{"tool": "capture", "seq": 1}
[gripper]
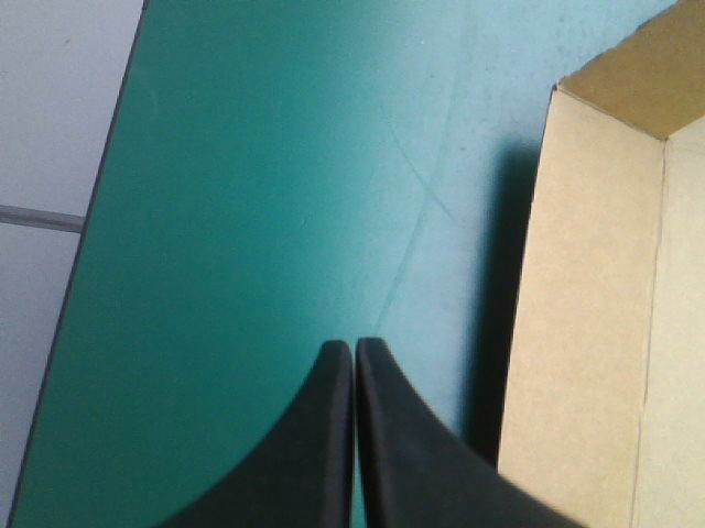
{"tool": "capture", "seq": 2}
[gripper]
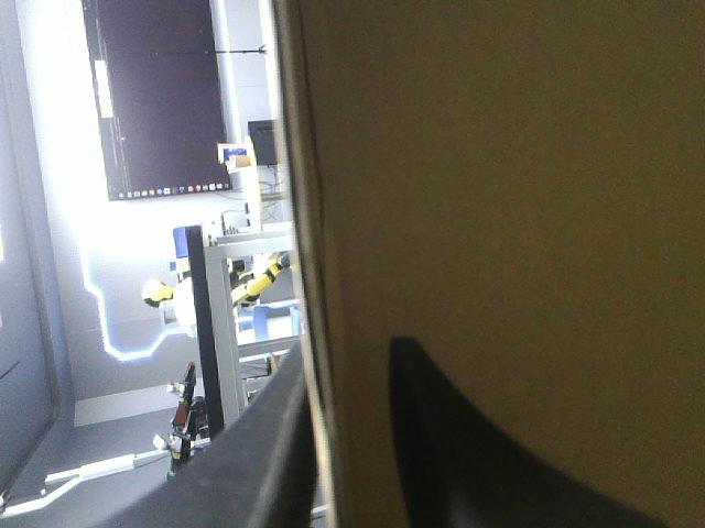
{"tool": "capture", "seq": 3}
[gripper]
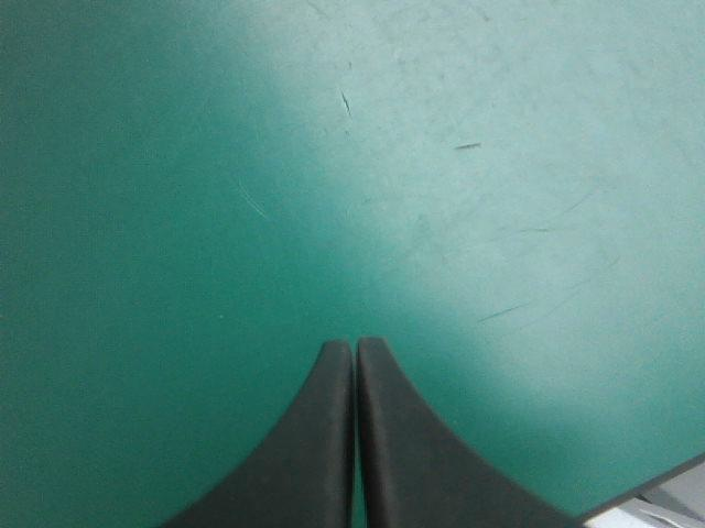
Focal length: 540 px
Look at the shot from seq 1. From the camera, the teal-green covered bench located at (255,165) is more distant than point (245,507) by 10.4 inches.
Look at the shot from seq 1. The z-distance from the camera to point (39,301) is 11.7 inches.
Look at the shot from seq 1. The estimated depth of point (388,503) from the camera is 2.5 inches.
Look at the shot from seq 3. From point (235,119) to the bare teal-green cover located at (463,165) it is 3.5 inches.
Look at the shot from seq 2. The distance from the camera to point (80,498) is 145.1 inches.
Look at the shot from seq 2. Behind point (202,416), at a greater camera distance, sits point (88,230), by 115.1 inches.
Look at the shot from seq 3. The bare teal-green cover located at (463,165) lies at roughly 7.8 inches from the camera.
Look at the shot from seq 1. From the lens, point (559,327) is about 11.6 inches away.
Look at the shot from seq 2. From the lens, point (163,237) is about 189.2 inches away.
